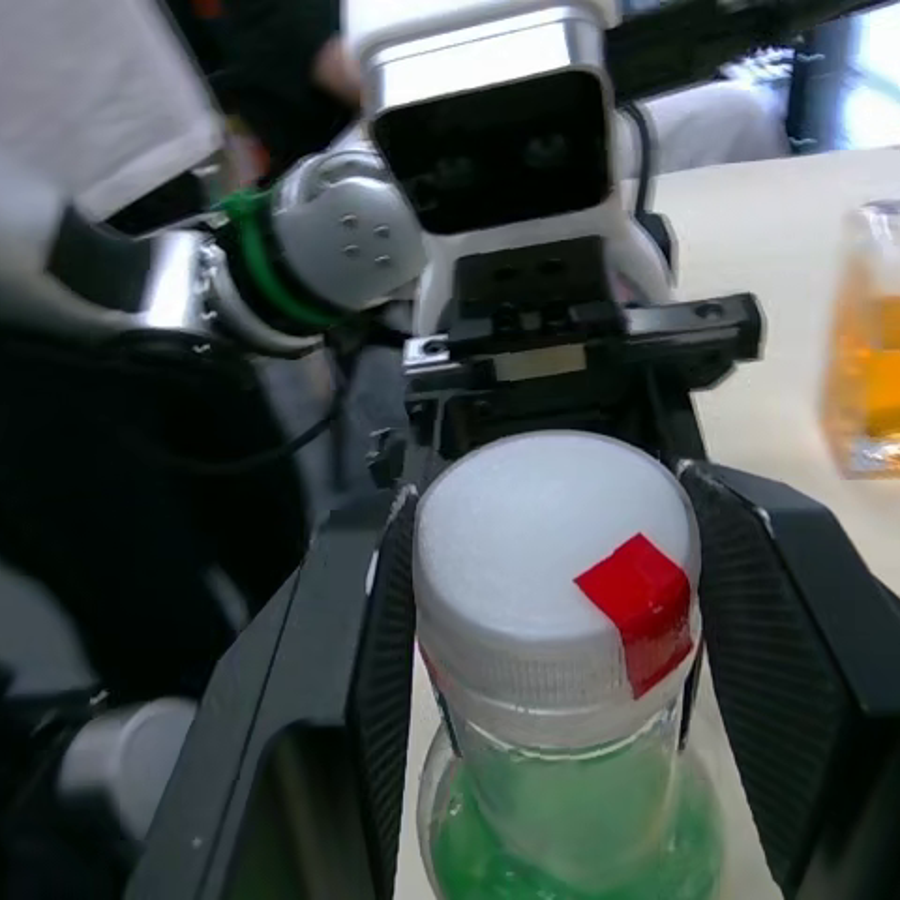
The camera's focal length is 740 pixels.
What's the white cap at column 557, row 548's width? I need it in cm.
~3.2 cm

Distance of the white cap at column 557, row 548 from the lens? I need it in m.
~0.085 m

